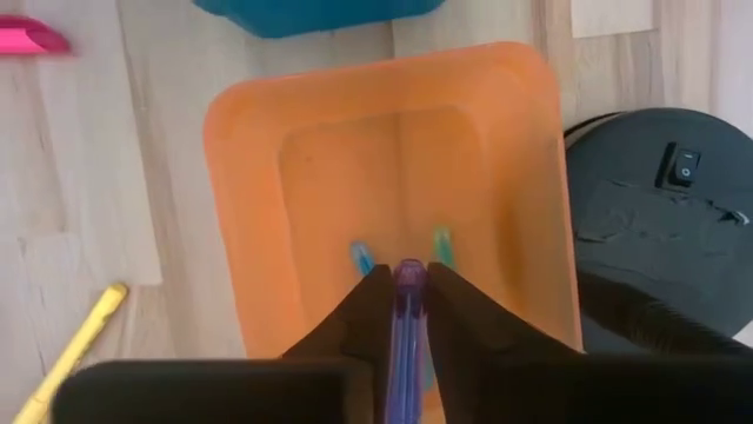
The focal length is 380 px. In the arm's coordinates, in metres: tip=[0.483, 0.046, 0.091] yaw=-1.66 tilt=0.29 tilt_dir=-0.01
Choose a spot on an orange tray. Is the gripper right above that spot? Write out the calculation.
Orange tray: pixel (246, 236)
Going straight down, the gripper lands at: (398, 237)
Offset right in the image ≈ -0.081 m
Offset up in the image ≈ 0.001 m
Image right, in the arm's axes = (cos(yaw), sin(yaw)) = (cos(-1.66), sin(-1.66)) = (-0.089, -0.996)
Image up, in the arm's axes = (-sin(yaw), cos(yaw)) = (0.996, -0.089)
Move = offset right × image right + offset up × image up = -0.081 × (-0.089, -0.996) + 0.001 × (0.996, -0.089) = (0.008, 0.081) m
Target = tip + move = (0.483, 0.046) + (0.008, 0.081) = (0.491, 0.127) m
Length of the move = √(0.008² + 0.081²) = 0.081 m
Lined up (within 0.02 m)? 0.081 ≥ 0.02, so no
